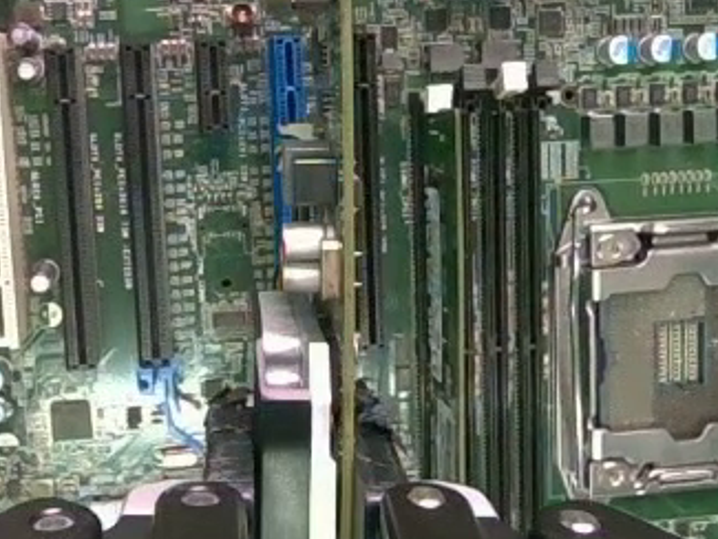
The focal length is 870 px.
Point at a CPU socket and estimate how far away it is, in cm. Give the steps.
Location: (670, 308)
Edges: (675, 218), (678, 490)
Apparent size = sqrt((678 - 675)**2 + (490 - 218)**2) = 272 px
Physical size ~ 8.4 cm
Distance from the camera = focal length * physical size / apparent size = 870 * 8.4 / 272 = 26.9 cm
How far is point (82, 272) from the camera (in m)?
0.250
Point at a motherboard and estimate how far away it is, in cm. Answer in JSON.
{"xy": [657, 91], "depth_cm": 25.5}
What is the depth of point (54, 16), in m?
0.244
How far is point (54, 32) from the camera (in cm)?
24.5
